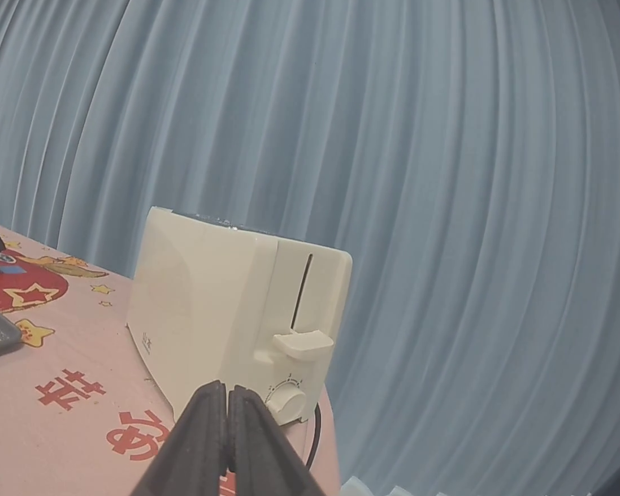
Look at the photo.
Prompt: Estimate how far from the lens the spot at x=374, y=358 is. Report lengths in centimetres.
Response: 98.6 cm.

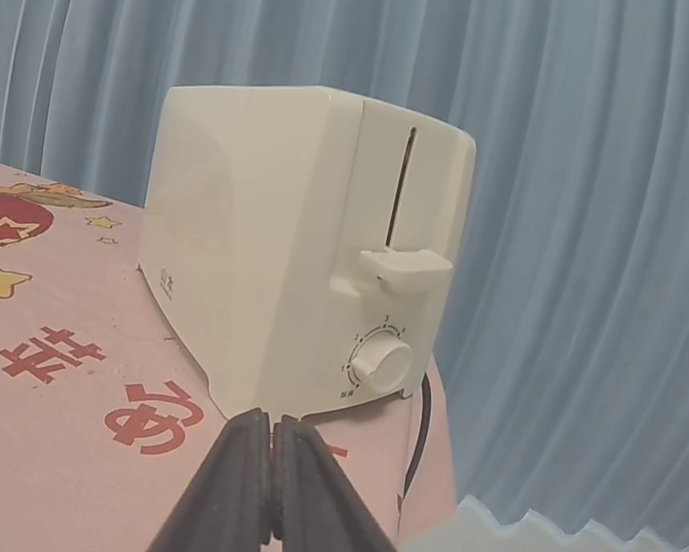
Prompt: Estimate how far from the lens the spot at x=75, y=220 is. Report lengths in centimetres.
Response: 39.2 cm.

